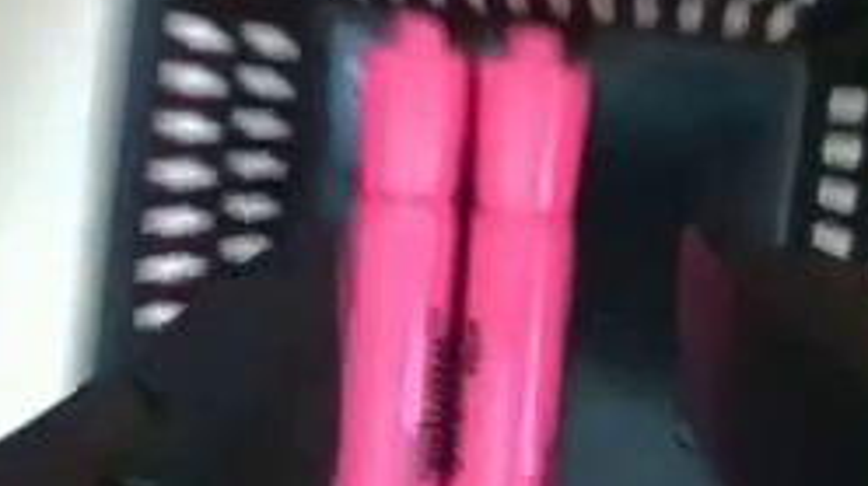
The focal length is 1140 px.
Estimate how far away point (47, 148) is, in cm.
21.0
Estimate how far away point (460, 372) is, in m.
0.18
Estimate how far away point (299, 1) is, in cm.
18.7
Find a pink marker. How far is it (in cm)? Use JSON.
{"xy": [533, 89], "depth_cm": 17.5}
